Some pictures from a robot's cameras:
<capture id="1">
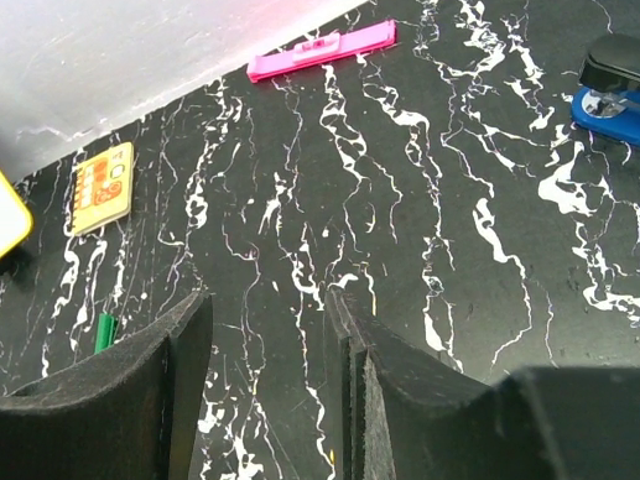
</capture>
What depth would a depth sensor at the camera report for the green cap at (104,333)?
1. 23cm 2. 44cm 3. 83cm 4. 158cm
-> 2. 44cm
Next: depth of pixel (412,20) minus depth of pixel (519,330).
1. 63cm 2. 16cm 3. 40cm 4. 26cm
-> 2. 16cm
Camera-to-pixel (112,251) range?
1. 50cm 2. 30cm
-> 1. 50cm
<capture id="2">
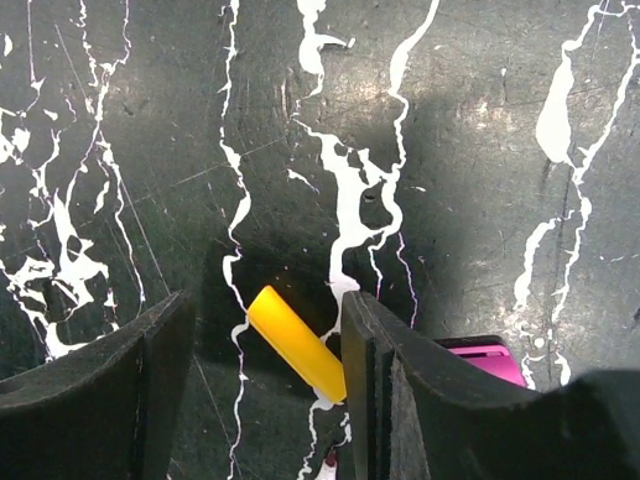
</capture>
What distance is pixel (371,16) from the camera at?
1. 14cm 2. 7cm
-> 1. 14cm
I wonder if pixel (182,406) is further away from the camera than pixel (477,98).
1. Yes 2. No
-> 1. Yes
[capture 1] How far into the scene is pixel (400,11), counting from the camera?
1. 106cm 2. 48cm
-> 2. 48cm
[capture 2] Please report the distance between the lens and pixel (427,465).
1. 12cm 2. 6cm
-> 2. 6cm
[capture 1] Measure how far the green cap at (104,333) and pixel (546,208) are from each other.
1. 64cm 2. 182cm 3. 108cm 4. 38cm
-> 4. 38cm
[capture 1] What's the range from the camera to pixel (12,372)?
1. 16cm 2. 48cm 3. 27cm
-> 2. 48cm
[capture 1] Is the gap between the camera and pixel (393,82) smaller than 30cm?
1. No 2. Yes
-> 1. No
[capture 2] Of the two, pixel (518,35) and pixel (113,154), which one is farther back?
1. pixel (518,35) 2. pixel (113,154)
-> 2. pixel (113,154)
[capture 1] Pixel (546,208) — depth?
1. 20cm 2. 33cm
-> 2. 33cm
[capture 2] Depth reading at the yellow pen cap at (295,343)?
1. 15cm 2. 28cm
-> 1. 15cm
